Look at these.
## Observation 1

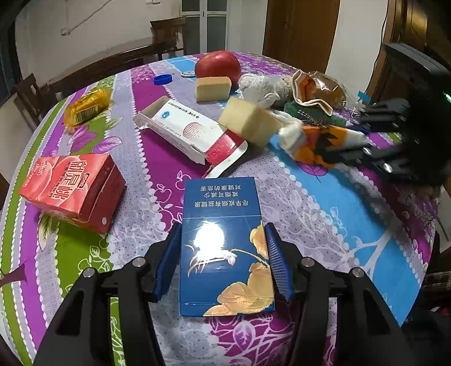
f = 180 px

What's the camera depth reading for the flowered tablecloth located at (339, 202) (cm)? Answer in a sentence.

The distance between the lens and the flowered tablecloth located at (339, 202) is 14.8 centimeters.

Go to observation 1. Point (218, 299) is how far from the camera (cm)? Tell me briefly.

The depth at point (218, 299) is 8.6 centimeters.

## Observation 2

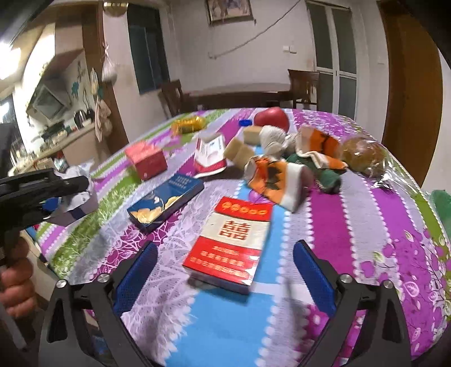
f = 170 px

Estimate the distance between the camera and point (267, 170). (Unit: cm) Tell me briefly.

Measured from the camera, point (267, 170) is 20.8 centimeters away.

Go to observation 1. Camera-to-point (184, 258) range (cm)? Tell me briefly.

The distance from the camera to point (184, 258) is 10.3 centimeters.

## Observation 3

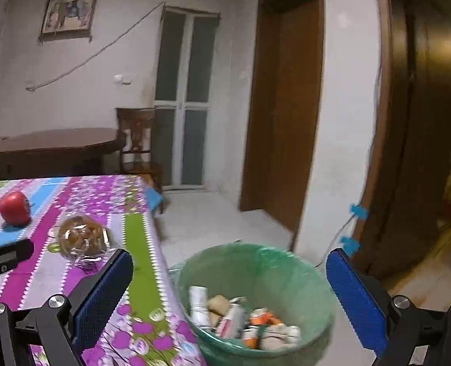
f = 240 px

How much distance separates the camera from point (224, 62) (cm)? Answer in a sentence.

From where the picture was taken, point (224, 62) is about 256.9 centimeters away.

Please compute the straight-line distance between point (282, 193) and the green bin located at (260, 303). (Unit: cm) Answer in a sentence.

Point (282, 193) and the green bin located at (260, 303) sit about 179.7 centimeters from each other.

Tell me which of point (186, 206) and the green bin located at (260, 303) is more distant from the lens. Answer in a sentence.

Between the green bin located at (260, 303) and point (186, 206), the one that lies farther from the camera is point (186, 206).

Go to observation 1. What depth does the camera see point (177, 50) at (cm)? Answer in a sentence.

Relative to the camera, point (177, 50) sits at a depth of 176.4 centimeters.

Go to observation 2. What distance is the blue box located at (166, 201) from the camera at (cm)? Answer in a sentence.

From the lens, the blue box located at (166, 201) is about 20.2 centimeters away.

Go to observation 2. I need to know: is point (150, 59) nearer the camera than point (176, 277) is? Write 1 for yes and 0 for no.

0

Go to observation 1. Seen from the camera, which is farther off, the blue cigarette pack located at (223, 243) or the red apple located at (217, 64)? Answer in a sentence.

Comparing the red apple located at (217, 64) and the blue cigarette pack located at (223, 243), the more distant object is the red apple.

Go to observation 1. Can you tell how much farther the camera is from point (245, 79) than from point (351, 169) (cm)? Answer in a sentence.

The depth offset of point (245, 79) relative to point (351, 169) is 2.8 centimeters.

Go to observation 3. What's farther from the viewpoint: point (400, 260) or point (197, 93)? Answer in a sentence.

Between point (400, 260) and point (197, 93), the more distant from the lens is point (197, 93).

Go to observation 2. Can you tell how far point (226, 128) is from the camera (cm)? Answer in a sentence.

The estimated depth of point (226, 128) from the camera is 50.1 centimeters.

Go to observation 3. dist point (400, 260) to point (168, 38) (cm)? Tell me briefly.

Between point (400, 260) and point (168, 38), the distance is 304.1 centimeters.

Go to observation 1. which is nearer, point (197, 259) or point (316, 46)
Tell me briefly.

Depth-wise, of point (197, 259) and point (316, 46), the nearer is point (197, 259).

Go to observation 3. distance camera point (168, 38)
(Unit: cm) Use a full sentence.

The distance between the camera and point (168, 38) comes out to 227.5 centimeters.

